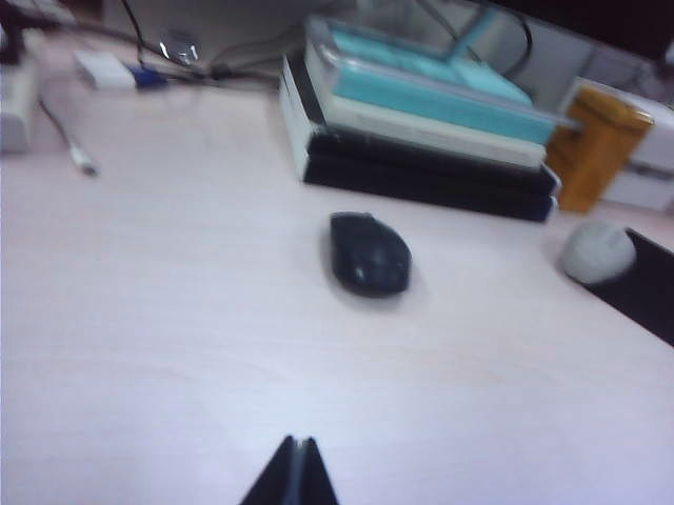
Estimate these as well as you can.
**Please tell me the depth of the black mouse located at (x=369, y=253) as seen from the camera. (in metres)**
About 0.339 m.

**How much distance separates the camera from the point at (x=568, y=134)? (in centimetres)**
About 59.2 cm.

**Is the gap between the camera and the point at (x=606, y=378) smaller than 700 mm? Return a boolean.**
True

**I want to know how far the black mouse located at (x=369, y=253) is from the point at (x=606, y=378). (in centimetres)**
About 20.5 cm.

